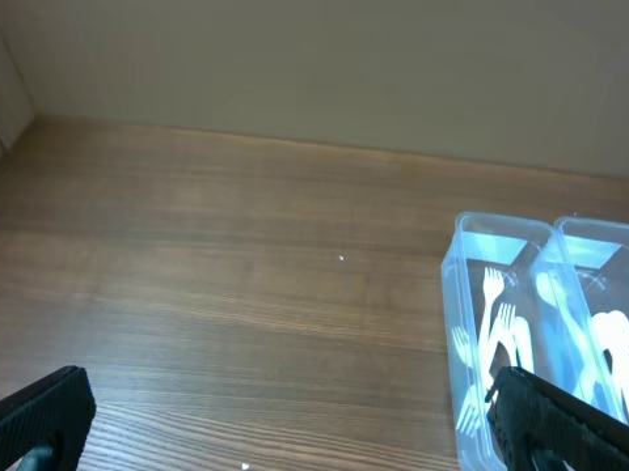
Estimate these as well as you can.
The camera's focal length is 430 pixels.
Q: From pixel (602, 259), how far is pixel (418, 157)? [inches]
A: Estimated: 13.0 in.
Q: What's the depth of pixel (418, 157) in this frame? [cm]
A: 78.9 cm.
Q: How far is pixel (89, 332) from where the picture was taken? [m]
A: Somewhere near 0.528 m.
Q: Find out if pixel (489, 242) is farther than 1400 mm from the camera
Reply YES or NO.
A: NO
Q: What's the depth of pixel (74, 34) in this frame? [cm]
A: Somewhere near 66.3 cm.
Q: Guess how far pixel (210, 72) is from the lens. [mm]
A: Depth: 697 mm.
